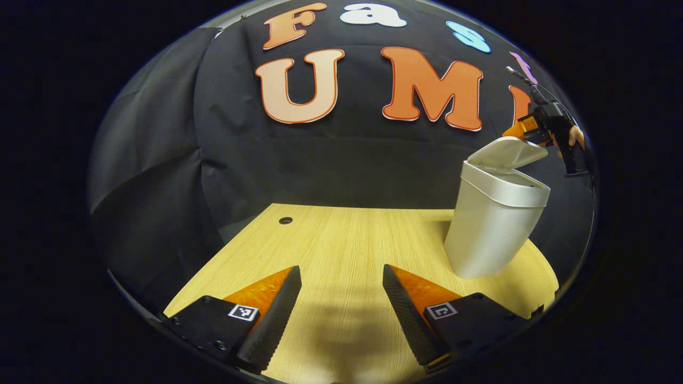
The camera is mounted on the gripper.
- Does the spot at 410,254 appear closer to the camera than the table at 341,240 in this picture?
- Yep
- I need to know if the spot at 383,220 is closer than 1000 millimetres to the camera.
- Yep
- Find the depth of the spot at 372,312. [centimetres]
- 26.4 centimetres
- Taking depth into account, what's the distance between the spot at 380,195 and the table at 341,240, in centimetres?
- 23.8 centimetres
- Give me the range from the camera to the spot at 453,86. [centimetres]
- 34.5 centimetres
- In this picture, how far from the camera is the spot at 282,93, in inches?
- 16.2 inches
